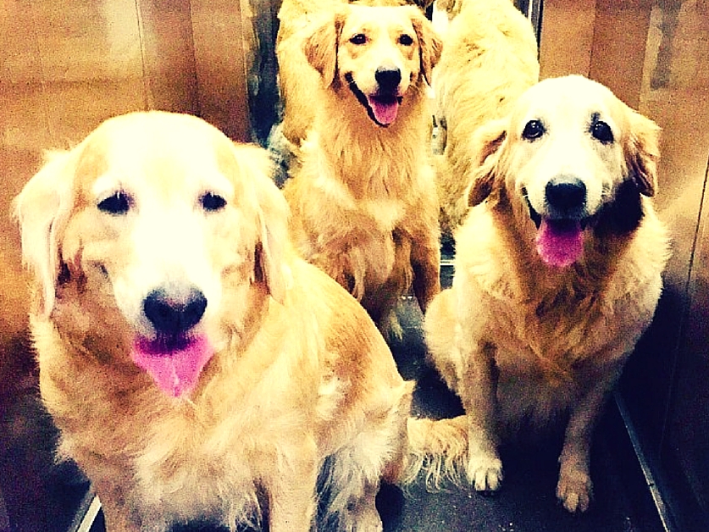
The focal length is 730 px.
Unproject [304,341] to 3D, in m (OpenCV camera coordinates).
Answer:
(-0.09, 0.14, 1.38)

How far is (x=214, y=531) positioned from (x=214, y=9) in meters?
2.23

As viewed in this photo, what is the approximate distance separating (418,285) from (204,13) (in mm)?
1507

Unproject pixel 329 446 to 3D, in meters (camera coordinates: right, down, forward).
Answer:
(-0.05, 0.40, 1.61)

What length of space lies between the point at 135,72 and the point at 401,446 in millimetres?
1369

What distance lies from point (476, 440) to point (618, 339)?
0.53 m

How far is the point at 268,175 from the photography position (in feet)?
4.55

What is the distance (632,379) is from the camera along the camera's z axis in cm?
208

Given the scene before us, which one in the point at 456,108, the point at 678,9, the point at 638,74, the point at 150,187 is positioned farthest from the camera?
the point at 456,108

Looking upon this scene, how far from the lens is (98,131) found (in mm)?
1160

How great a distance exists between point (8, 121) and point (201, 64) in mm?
1889

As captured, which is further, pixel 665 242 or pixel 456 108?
pixel 456 108

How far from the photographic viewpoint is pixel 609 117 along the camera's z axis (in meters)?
1.66

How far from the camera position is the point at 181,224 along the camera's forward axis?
109 centimetres

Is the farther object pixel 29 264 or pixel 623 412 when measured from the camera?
pixel 623 412

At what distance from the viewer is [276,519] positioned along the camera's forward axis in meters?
1.45

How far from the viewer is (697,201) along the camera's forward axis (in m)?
1.62

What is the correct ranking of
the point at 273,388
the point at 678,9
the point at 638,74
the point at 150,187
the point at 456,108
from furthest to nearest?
the point at 456,108 > the point at 638,74 > the point at 678,9 > the point at 273,388 > the point at 150,187

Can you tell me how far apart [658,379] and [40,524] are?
149 cm

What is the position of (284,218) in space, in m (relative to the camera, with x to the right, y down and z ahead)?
(-0.12, -0.08, 1.28)

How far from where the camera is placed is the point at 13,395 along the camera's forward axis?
1400 millimetres

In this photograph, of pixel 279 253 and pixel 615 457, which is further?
pixel 615 457

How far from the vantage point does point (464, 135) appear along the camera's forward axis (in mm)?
3035
